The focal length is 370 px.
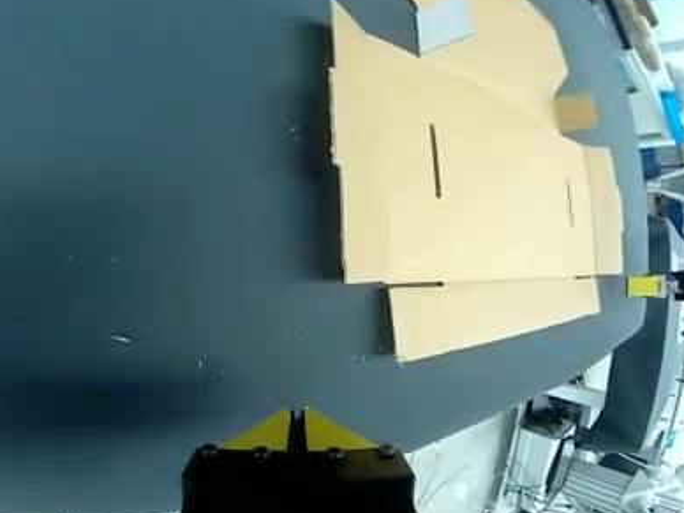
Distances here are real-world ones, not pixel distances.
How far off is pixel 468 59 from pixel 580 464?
6.398ft

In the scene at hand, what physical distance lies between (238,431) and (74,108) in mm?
151

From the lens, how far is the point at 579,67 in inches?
14.84

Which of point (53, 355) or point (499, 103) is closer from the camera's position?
point (53, 355)

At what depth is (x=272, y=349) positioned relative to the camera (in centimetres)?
15.1

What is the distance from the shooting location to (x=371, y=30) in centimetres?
18.7

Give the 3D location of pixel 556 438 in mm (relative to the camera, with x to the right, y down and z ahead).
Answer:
(964, 756, 1282)

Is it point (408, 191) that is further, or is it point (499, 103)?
point (499, 103)

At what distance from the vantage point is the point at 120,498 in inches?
4.37

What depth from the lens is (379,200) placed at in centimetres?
17.8

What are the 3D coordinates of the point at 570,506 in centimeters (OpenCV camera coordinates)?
(122.2, 121.7, 129.8)

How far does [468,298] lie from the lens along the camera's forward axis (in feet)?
0.71

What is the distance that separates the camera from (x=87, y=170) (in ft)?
0.37

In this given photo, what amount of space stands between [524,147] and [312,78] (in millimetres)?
188

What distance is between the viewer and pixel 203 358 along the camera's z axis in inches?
5.33

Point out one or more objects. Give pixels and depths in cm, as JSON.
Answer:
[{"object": "small grey plate", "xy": [443, 23], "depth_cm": 18.9}]

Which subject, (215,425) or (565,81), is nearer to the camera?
(215,425)

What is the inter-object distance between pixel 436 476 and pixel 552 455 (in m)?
0.56
